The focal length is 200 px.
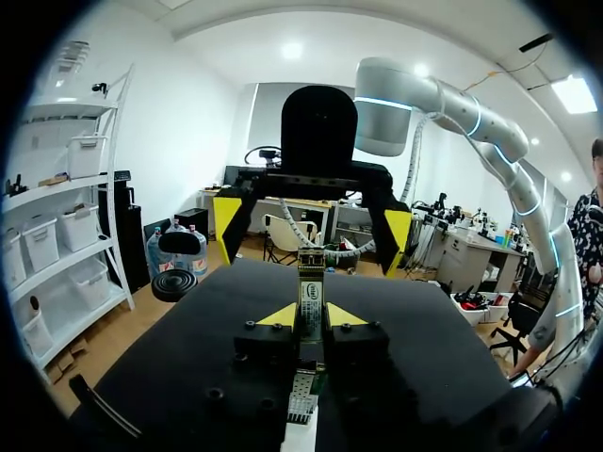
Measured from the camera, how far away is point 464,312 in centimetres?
121.0

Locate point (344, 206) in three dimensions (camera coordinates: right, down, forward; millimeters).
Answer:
(417, -293, 2427)

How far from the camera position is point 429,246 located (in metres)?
2.26

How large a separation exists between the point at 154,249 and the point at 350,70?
10.050 feet

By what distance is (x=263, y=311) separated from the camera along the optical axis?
0.37 metres

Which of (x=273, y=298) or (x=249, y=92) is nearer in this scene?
(x=273, y=298)

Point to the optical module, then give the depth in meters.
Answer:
(309,287), 0.106 meters

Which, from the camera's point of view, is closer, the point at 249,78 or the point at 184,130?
the point at 184,130

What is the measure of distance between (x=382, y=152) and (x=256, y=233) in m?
2.98

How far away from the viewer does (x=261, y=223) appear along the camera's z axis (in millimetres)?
3033

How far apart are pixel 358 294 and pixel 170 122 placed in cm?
249.9

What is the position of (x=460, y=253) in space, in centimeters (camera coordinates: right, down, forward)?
(139.5, 22.0, 145.8)

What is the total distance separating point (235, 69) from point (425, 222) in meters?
3.44

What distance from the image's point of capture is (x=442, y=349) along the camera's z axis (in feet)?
0.91

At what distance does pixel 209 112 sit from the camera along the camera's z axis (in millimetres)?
2208

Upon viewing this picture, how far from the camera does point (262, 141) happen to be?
114.58 inches

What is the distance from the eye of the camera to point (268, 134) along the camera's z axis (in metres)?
2.87

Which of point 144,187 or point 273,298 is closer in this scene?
point 273,298
